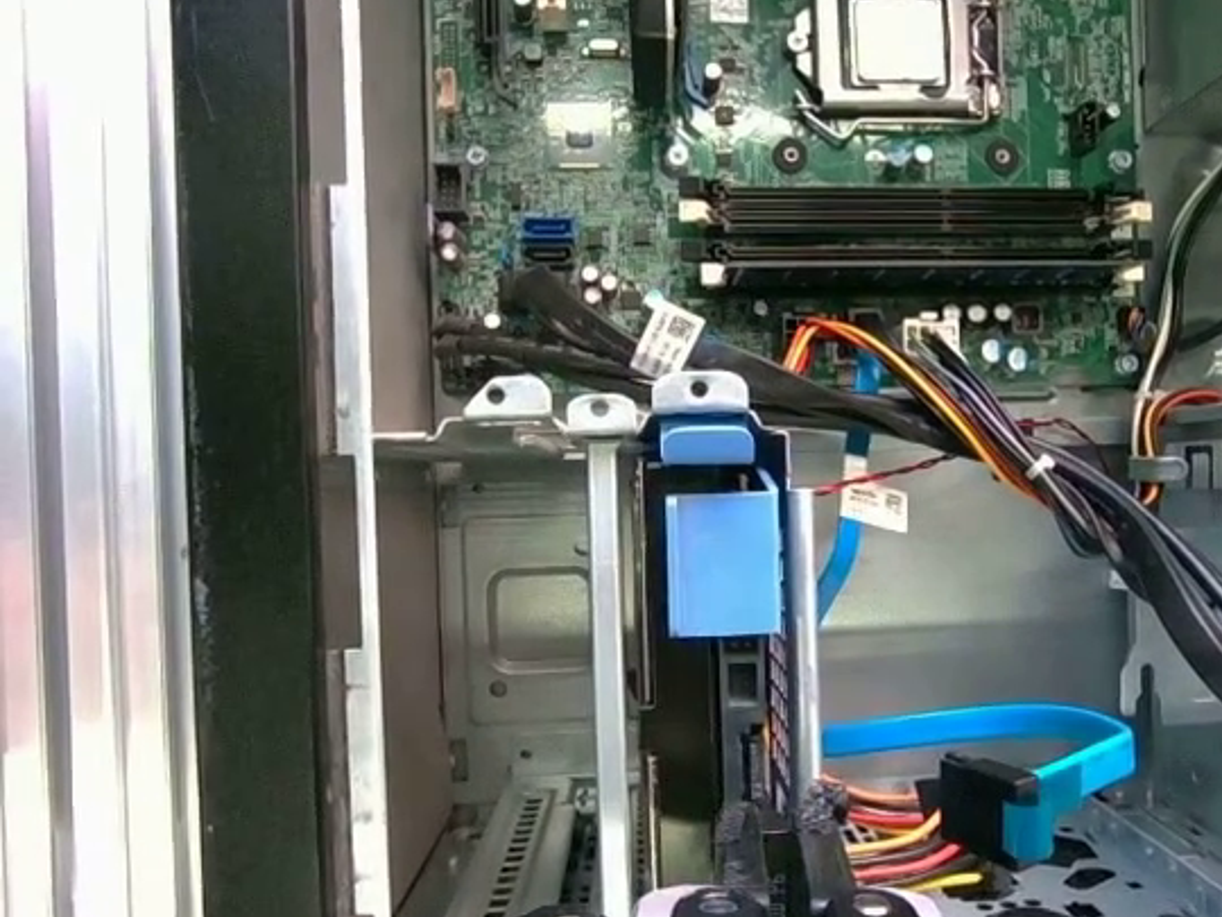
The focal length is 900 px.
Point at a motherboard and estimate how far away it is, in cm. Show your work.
Pixel: (761, 130)
Opposite edges: (433, 166), (1134, 166)
Apparent size = 1134 − 433 = 701 px
Real size ≈ 23.9 cm
Distance = focal length × real size ÷ apparent size = 900 × 23.9 ÷ 701 = 30.7 cm
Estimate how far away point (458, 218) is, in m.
0.29
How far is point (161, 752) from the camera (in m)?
0.31
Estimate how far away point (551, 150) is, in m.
0.30
